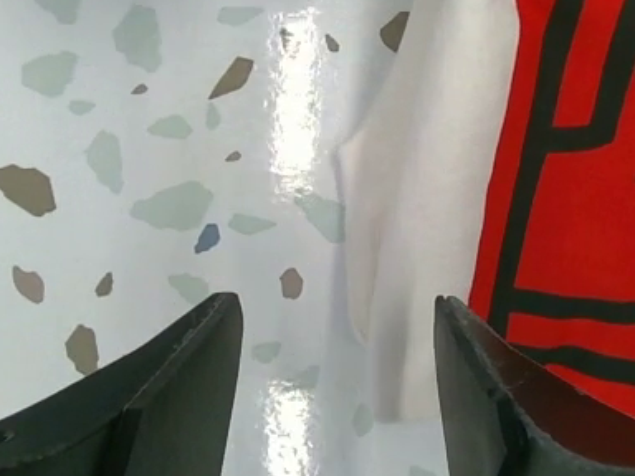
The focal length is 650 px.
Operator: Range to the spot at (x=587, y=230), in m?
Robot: 0.180 m
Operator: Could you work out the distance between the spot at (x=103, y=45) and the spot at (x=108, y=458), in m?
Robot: 0.173 m
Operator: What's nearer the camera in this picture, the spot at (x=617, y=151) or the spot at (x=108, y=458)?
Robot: the spot at (x=108, y=458)
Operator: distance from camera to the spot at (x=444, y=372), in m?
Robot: 0.130 m
